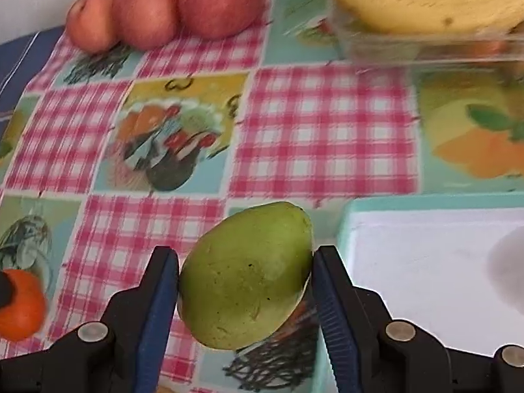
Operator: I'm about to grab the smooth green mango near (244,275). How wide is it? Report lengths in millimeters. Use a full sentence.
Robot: The span of the smooth green mango near (244,275) from edge to edge is 48 millimeters.
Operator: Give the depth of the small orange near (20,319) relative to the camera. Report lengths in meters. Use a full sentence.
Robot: The camera is separated from the small orange near (20,319) by 0.166 meters.
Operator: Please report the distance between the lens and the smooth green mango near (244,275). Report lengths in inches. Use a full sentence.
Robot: From where the picture was taken, the smooth green mango near (244,275) is about 4.3 inches away.
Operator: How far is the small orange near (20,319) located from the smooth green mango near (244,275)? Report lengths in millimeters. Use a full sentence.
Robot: The small orange near (20,319) and the smooth green mango near (244,275) sit about 134 millimeters from each other.
